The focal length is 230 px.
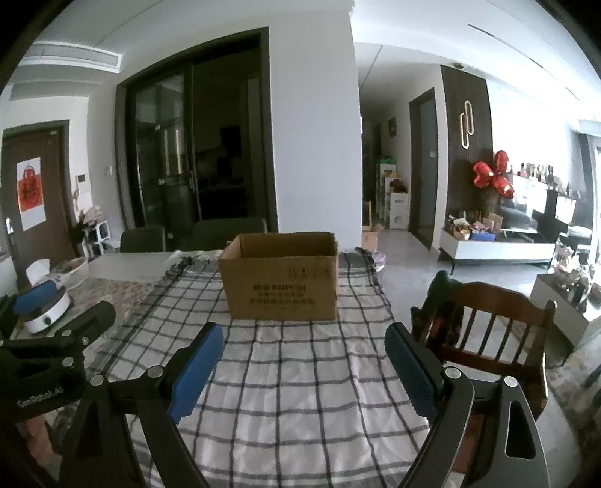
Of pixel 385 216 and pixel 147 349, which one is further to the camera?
pixel 385 216

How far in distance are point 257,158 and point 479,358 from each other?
1732mm

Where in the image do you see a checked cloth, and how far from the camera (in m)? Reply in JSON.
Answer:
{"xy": [293, 375], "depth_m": 0.346}

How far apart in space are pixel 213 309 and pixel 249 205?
1406 mm

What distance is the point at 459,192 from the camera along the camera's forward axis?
2072 millimetres

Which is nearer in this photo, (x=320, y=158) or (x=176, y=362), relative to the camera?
(x=176, y=362)

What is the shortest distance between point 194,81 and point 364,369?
217.4 centimetres

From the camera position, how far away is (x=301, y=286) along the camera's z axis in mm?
442

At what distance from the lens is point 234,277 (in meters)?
0.44

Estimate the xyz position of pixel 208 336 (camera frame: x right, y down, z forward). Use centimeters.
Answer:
(-4.5, 3.6, 9.7)

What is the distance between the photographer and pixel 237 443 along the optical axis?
22.6cm

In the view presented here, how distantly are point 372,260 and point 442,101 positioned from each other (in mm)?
2401

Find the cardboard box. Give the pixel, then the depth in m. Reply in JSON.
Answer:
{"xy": [280, 276], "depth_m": 0.435}

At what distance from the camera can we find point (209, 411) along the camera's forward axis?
27.1 centimetres

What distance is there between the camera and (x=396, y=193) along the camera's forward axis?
11.070 feet

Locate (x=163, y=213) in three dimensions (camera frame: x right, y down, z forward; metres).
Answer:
(-1.286, -0.408, 1.805)

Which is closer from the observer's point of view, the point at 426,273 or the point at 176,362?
the point at 176,362

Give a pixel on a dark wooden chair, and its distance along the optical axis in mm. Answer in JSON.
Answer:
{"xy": [492, 323], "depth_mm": 406}

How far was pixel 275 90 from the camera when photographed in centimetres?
125.6

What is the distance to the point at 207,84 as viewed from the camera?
1368 mm
